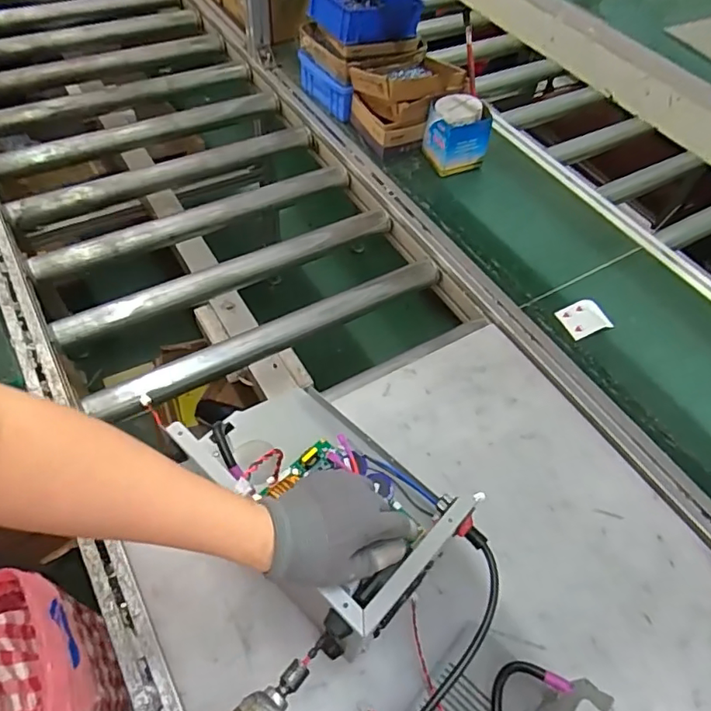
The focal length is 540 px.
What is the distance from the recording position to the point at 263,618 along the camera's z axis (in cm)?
56.9

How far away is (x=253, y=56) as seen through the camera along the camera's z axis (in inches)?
48.41

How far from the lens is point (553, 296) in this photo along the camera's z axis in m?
0.875

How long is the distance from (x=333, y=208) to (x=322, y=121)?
0.221 m

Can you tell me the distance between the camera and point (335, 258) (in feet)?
5.975

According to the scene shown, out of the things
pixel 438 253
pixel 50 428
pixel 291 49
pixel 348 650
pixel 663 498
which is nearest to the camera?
pixel 50 428

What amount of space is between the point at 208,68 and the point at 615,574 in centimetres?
126.9

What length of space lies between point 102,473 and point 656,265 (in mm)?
936

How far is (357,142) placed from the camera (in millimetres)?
1099

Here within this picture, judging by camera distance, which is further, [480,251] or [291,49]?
[291,49]

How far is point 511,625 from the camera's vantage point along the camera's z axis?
1.914 feet

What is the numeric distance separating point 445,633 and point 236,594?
9.01 inches

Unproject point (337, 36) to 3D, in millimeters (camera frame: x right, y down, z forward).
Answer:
(-35, -610, 1029)

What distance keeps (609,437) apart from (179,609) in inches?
22.54

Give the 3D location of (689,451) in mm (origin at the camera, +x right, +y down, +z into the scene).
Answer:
(443, 127, 715)

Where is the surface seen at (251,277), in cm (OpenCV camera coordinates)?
(-17.3, -13.0, 90.0)

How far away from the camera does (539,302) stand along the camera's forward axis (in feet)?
2.850

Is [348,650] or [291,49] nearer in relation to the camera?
[348,650]

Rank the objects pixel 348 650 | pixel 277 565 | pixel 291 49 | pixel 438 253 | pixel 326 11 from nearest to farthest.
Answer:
pixel 277 565, pixel 348 650, pixel 438 253, pixel 326 11, pixel 291 49

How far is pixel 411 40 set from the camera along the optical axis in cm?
108.6

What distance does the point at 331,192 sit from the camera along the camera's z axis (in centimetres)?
106.5

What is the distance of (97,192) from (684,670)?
42.96 inches

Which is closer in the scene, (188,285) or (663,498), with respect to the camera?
(663,498)
